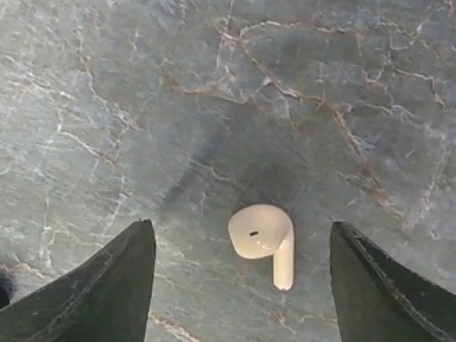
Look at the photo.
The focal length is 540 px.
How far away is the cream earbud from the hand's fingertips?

0.8 cm

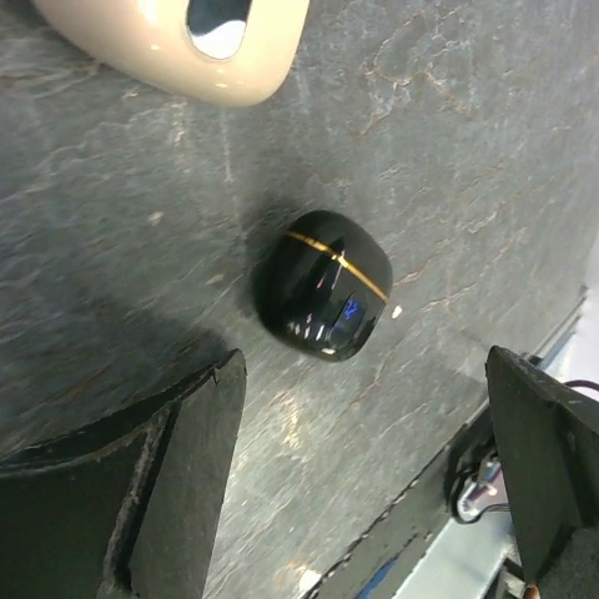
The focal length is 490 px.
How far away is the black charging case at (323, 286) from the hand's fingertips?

2.7 cm

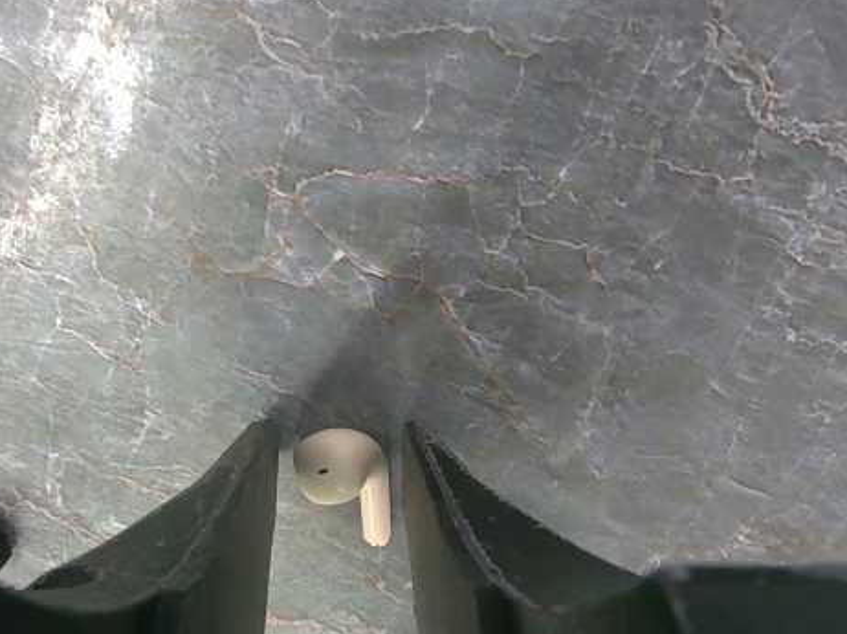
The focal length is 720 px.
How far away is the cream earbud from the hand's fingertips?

0.5 cm

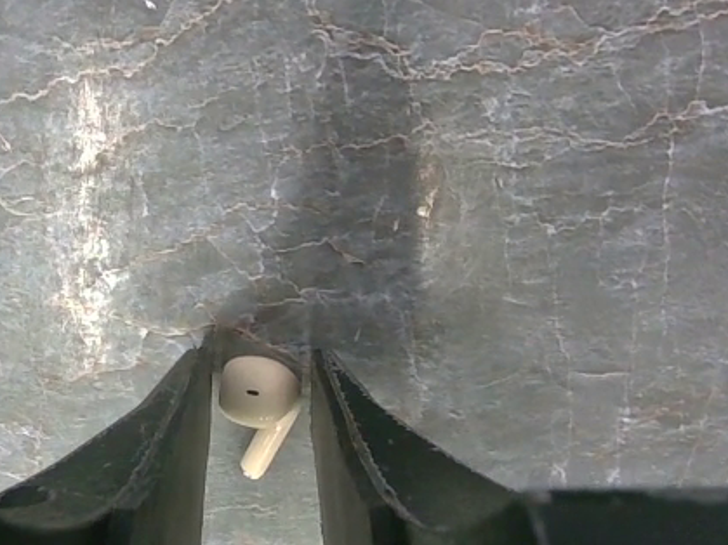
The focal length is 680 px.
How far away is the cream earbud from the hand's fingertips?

0.5 cm

